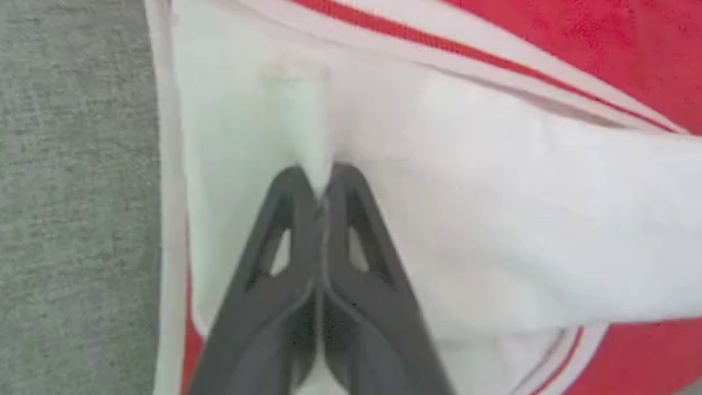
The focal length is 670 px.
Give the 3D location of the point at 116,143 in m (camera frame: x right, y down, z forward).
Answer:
(-0.044, -0.010, 0.125)

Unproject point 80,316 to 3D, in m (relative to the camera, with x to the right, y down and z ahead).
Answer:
(-0.049, 0.021, 0.125)

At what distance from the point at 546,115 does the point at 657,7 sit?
63 millimetres

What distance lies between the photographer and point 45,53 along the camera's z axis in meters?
0.118

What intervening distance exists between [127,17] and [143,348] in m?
0.062

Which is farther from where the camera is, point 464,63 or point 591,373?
point 591,373

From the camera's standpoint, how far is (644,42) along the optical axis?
174 mm

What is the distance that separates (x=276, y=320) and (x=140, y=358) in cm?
6.6

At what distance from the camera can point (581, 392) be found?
17.6 centimetres

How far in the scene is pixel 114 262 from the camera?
0.417 feet

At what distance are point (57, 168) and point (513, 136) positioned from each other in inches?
3.50

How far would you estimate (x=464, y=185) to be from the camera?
0.137 meters

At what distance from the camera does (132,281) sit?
0.422ft

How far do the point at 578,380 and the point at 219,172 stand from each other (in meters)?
0.107

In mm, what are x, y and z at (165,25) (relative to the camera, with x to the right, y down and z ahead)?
(-36, -33, 127)

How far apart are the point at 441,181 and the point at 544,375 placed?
6.0 cm

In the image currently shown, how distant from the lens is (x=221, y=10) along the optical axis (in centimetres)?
12.0

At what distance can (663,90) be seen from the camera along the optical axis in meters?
0.178

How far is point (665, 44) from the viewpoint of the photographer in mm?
180
